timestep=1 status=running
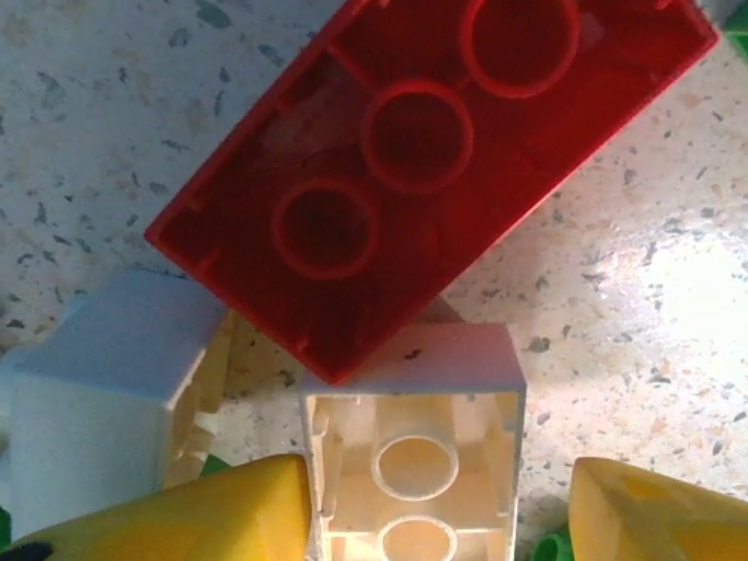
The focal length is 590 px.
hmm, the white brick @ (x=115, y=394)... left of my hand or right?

left

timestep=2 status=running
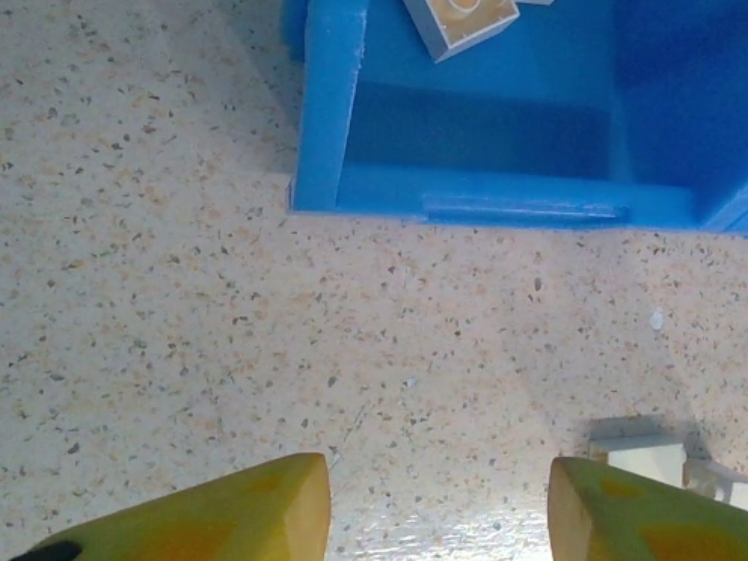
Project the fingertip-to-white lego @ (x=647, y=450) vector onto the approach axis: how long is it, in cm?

12.5 cm

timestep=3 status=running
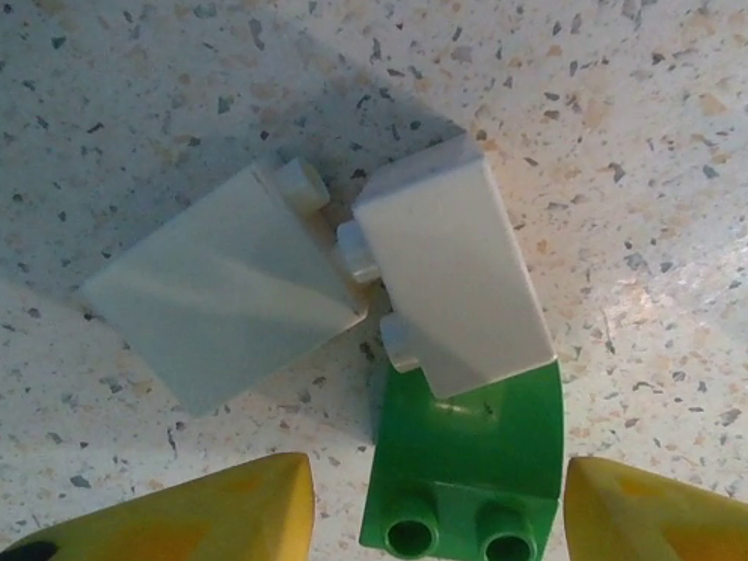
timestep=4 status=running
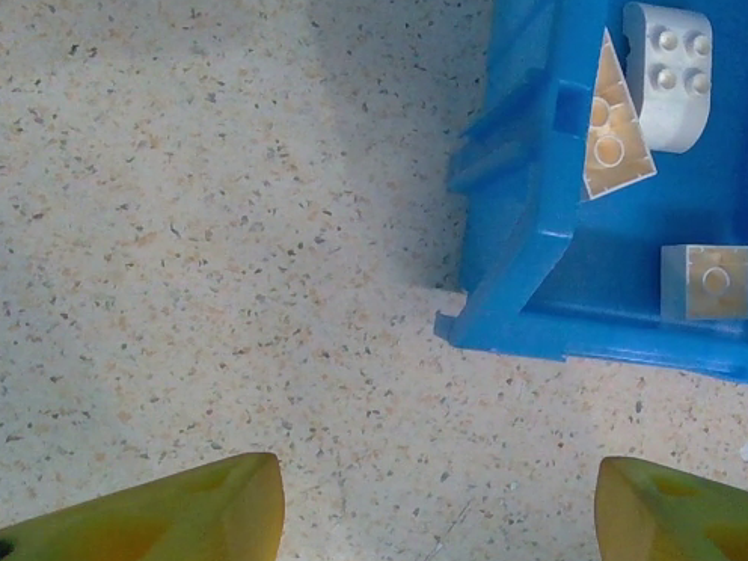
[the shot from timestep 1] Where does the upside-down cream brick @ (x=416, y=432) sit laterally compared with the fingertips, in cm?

left 0.3 cm

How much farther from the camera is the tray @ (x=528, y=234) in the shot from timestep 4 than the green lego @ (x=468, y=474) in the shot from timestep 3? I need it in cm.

4.8 cm

